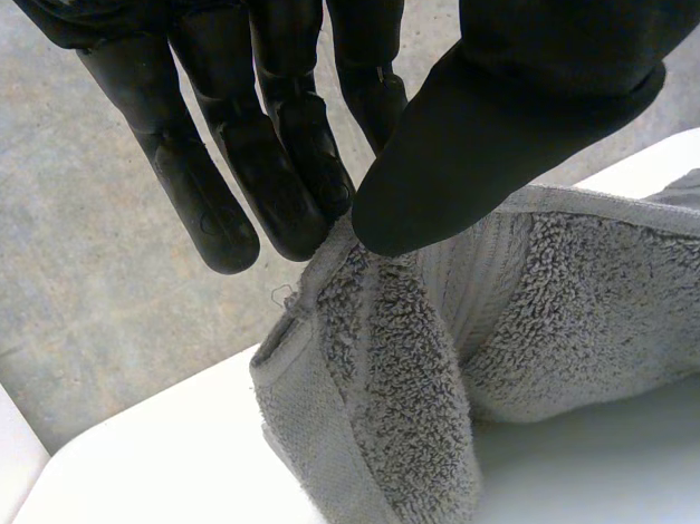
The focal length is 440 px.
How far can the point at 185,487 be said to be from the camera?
14.59 inches

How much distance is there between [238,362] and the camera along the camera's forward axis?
0.601 metres

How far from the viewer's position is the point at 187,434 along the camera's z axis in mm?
461

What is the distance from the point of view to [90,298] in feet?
1.866

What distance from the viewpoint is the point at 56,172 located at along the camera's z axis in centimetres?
53.9

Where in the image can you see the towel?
[427, 364]

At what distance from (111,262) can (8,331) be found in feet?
0.482

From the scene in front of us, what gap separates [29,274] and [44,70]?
0.249m

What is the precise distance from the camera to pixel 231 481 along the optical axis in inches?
13.91

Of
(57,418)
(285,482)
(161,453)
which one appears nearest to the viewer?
(285,482)

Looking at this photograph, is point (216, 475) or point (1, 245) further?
point (1, 245)

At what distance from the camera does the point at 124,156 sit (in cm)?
56.2

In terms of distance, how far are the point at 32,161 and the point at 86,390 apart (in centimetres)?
30.2

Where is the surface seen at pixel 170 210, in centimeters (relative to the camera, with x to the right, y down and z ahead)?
(-24.2, -7.0, 58.7)

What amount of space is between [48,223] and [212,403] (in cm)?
30.6

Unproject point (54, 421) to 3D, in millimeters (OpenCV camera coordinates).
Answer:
(-391, 212, 571)

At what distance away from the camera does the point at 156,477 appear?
0.402 meters

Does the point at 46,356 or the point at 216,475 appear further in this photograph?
the point at 46,356
